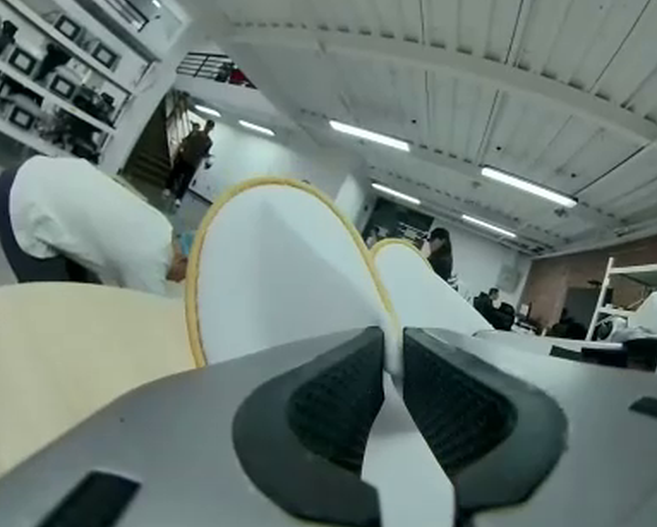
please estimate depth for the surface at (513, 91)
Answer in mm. 1416 mm.
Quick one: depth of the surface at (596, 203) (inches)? 95.3 in.
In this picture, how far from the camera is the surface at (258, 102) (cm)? 503.7 cm.
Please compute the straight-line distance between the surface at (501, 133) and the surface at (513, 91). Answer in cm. 104.2 cm.
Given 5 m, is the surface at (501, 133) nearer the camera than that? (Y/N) Y.
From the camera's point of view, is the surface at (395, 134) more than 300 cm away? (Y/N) Y.
